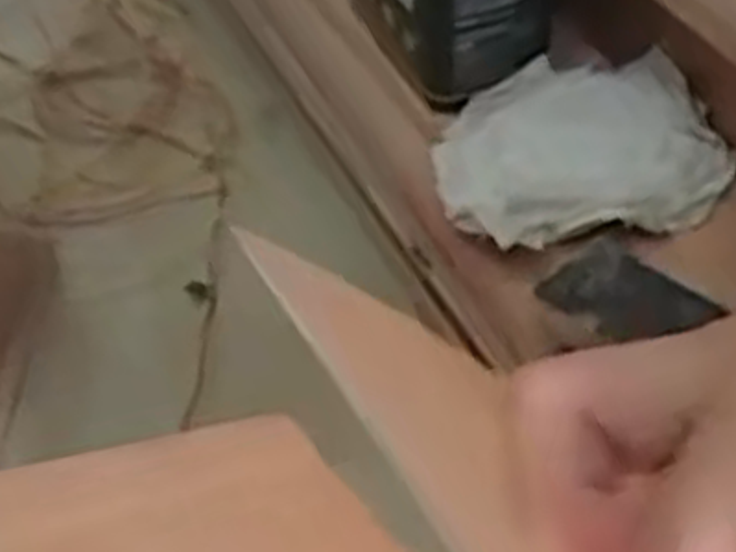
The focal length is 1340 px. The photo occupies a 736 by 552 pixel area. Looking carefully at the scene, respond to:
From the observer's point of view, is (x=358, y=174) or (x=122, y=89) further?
(x=122, y=89)

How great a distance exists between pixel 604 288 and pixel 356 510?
32.4cm

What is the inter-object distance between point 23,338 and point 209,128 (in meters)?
0.28

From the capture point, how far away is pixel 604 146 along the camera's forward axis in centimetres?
80.5

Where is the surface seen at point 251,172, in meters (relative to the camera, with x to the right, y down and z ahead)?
(-0.096, -0.086, 1.112)

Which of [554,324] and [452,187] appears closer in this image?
[554,324]

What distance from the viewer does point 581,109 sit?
2.733 feet

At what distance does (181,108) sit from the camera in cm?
118.7

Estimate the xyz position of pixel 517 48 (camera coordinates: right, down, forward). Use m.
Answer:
(0.095, -0.144, 0.848)

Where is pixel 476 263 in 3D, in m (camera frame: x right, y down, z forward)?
(0.064, -0.008, 0.787)

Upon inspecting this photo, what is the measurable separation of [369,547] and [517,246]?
37.5cm

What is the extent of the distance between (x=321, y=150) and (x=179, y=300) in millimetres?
156

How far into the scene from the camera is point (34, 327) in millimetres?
991

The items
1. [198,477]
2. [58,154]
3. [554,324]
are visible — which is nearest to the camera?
[198,477]

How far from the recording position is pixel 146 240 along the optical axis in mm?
1061

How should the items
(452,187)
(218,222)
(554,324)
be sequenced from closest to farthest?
(554,324), (452,187), (218,222)

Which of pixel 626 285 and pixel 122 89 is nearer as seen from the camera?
pixel 626 285

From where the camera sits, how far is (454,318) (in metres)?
0.89

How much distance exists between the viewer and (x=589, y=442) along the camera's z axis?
16.3 cm

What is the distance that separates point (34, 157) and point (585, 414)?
105.3 centimetres

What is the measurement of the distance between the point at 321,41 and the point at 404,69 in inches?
6.01

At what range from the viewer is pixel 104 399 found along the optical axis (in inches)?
37.89

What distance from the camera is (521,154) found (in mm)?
806
